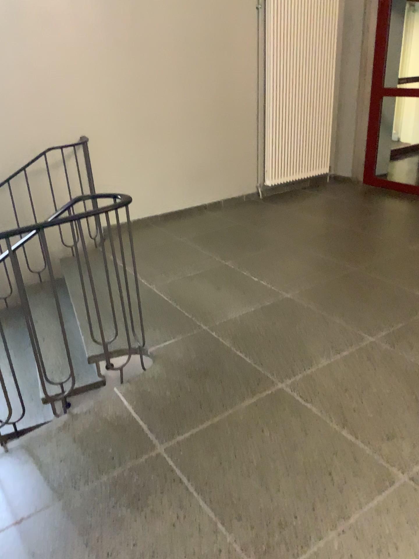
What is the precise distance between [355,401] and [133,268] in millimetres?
1280

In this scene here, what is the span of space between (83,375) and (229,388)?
3.08ft

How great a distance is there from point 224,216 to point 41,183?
5.93 ft

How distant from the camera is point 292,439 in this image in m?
1.96

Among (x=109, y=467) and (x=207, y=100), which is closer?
(x=109, y=467)

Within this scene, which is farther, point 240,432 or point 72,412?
point 72,412

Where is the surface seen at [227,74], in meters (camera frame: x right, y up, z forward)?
(0.19, 2.03, 4.72)

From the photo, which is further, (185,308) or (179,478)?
(185,308)

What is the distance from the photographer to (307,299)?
121 inches

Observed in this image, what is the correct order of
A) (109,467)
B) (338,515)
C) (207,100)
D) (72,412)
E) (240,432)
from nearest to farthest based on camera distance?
(338,515) < (109,467) < (240,432) < (72,412) < (207,100)

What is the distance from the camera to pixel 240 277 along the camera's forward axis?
3418 mm

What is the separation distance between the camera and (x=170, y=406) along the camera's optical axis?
86.2 inches

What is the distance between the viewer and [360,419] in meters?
2.04

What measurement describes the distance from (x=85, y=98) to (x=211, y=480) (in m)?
3.41

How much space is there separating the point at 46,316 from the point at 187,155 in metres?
2.30

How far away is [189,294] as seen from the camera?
321cm

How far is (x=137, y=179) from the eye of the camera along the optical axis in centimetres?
453

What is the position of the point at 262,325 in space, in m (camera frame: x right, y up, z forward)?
(0.32, -0.31, 2.80)

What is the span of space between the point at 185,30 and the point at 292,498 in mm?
4119

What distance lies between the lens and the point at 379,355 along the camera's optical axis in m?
2.46

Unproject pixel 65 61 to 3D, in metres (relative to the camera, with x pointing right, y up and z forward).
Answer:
(-1.19, 1.76, 3.84)

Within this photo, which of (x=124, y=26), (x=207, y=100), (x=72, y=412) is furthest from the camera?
(x=207, y=100)

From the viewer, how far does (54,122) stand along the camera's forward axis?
13.0 feet
